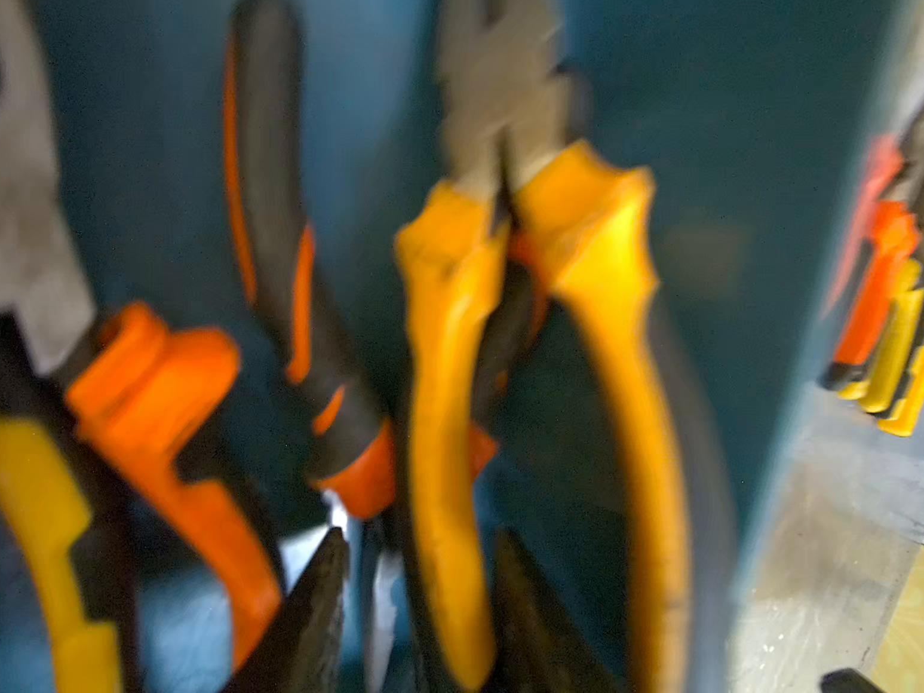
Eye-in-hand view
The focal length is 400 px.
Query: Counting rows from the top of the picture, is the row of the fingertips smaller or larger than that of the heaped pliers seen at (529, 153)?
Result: larger
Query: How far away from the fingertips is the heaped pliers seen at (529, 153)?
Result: 8.4 centimeters
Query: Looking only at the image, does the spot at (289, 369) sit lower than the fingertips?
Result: no
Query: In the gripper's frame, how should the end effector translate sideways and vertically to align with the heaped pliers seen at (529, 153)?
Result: 1.9 centimeters to the right and 8.1 centimeters up
